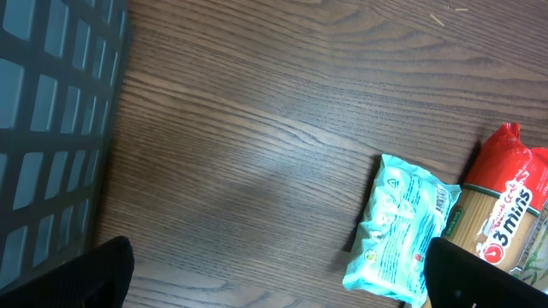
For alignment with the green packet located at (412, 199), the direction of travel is right.
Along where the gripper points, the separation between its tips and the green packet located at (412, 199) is 5.3in.
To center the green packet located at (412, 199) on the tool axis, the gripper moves 4.9in to the right and 2.9in down.
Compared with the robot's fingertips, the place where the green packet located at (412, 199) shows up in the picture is higher.
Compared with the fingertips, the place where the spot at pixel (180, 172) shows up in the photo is higher.
